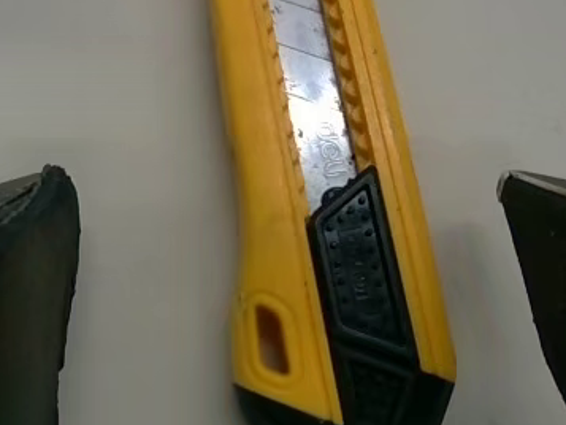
Q: Check whether the distance from the camera to pixel (263, 130) is below 20 cm.
A) No
B) Yes
A: B
Q: Check whether the distance from the camera to pixel (406, 191) is below 4.1 cm.
A) No
B) Yes
A: A
Q: Check whether the distance from the camera to pixel (219, 172) is below 5 cm.
A) No
B) Yes
A: A
Q: Check whether the distance from the camera to pixel (61, 294) is below 4 cm.
A) Yes
B) No
A: B
Q: Check whether the distance from the camera to pixel (381, 225) is below 20 cm.
A) Yes
B) No
A: A
Q: Check whether the distance from the camera to pixel (444, 419) is below 4 cm.
A) Yes
B) No
A: B
Q: What's the distance from my viewpoint to pixel (458, 360)?
A) 10.0 cm
B) 5.9 cm
A: A
